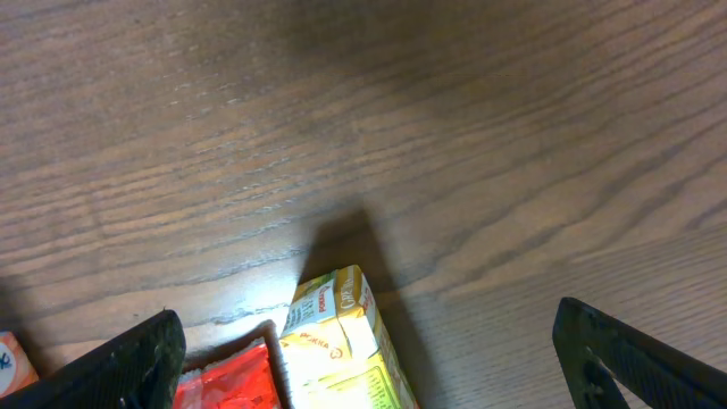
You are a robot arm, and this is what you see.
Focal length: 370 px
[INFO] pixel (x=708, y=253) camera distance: 0.211m
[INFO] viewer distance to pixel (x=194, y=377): 0.197m
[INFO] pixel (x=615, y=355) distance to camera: 0.073m
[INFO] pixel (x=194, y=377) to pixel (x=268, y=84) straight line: 0.160m
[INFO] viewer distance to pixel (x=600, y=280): 0.210m
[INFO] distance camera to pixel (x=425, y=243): 0.203m
